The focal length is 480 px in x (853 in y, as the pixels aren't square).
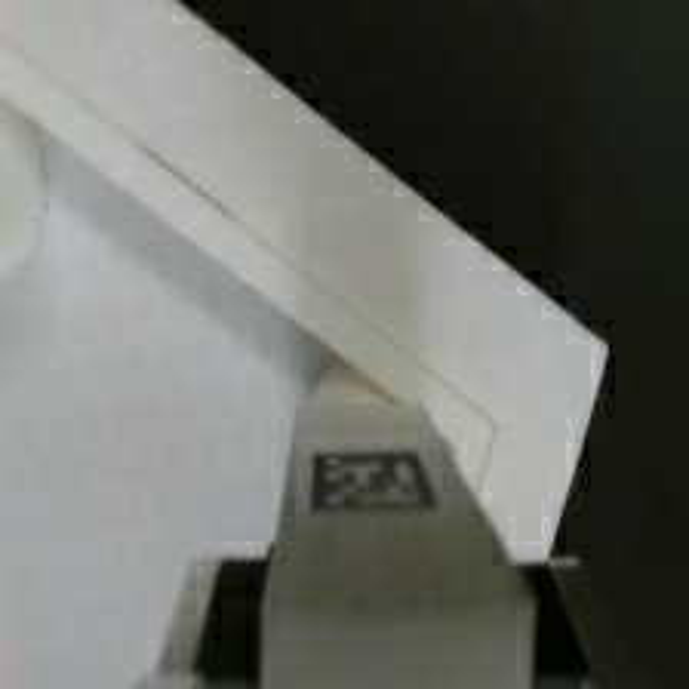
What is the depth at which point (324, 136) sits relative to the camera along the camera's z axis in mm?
113

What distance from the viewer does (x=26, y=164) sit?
0.443 ft

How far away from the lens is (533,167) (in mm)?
141

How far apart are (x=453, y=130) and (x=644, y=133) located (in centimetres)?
5.4

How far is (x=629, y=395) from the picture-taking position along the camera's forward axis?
0.148m

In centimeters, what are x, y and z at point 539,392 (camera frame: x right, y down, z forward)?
(4.6, 0.7, 11.9)

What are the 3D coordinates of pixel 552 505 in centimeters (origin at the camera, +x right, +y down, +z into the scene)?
(5.1, 2.3, 12.2)

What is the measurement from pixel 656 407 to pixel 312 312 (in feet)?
0.355

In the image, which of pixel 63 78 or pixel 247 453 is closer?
pixel 63 78

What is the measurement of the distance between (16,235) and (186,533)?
68 mm

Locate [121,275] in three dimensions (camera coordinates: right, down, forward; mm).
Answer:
(-67, -11, 144)

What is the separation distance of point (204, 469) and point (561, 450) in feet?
0.334

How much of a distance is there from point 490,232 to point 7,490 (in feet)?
0.509

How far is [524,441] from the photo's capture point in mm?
120

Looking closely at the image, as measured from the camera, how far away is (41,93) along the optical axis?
0.375 feet

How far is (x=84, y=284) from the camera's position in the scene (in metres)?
0.145

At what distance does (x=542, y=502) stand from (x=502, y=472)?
0.011 meters

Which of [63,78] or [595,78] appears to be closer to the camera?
[63,78]

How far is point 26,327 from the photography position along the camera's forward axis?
0.146 metres

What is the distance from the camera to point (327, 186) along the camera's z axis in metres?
0.114
